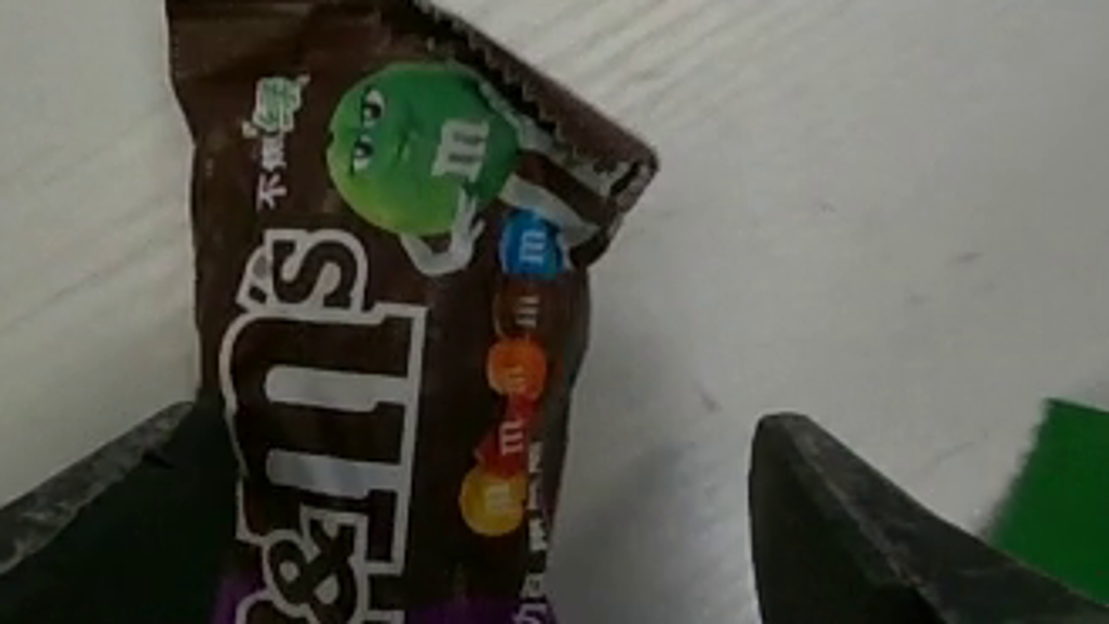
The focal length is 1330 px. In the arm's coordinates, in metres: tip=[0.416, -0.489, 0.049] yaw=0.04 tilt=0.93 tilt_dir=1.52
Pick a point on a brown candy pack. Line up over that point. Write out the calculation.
Brown candy pack: at (362, 231)
Spot straight below the gripper: (483, 441)
Offset right in the picture ≈ -0.013 m
Offset up in the picture ≈ 0.024 m
Picture right, in the arm's axes = (cos(yaw), sin(yaw)) = (cos(0.04), sin(0.04)) = (0.999, 0.040)
Picture up, in the arm's axes = (-sin(yaw), cos(yaw)) = (-0.040, 0.999)
Move = offset right × picture right + offset up × picture up = -0.013 × (0.999, 0.040) + 0.024 × (-0.040, 0.999) = (-0.014, 0.023) m
Target = tip + move = (0.416, -0.489) + (-0.014, 0.023) = (0.402, -0.466) m
Length of the move = √((-0.014)² + 0.023²) = 0.027 m
Lined up already (within 0.02 m)? 0.027 ≥ 0.02, so no
